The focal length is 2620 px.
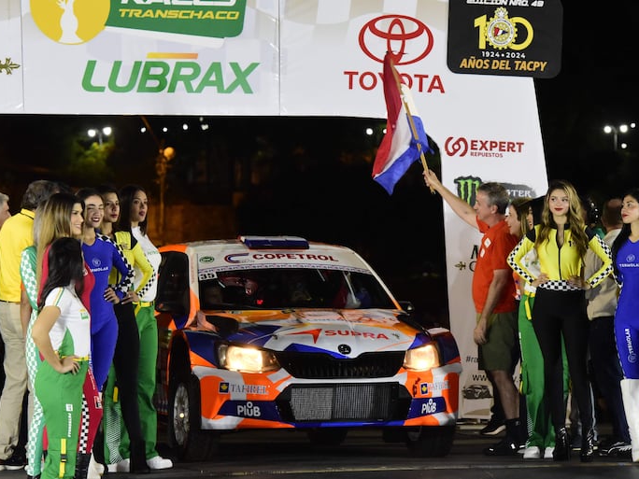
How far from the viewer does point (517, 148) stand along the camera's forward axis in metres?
24.7

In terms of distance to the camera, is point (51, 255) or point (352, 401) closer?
point (51, 255)

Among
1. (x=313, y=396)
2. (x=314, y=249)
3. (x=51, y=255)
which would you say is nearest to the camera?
(x=51, y=255)

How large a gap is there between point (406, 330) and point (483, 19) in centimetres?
570

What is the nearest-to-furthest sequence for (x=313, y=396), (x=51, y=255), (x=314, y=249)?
1. (x=51, y=255)
2. (x=313, y=396)
3. (x=314, y=249)

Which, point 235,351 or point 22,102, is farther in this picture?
point 22,102

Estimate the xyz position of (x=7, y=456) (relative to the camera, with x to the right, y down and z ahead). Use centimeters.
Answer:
(-225, 156, 1895)

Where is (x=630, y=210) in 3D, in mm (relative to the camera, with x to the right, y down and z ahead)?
(2253, -210, 19019)

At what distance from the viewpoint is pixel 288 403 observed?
18501 mm

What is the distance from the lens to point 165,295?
2235cm

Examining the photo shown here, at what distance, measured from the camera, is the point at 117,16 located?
23.6m

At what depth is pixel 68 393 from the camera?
47.3ft

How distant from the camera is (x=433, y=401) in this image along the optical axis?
62.6ft

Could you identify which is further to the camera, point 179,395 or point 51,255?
point 179,395

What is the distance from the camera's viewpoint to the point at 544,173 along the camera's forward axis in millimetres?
24911

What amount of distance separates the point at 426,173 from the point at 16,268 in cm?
514

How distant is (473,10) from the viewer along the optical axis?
24493 mm

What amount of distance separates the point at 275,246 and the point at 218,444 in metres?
2.22

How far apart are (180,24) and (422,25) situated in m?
2.33

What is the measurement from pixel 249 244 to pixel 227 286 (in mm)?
1050

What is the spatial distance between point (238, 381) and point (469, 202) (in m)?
6.33

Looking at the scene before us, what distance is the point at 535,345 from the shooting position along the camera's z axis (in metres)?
19.5

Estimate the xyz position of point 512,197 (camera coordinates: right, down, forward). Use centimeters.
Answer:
(180, -39, 2444)
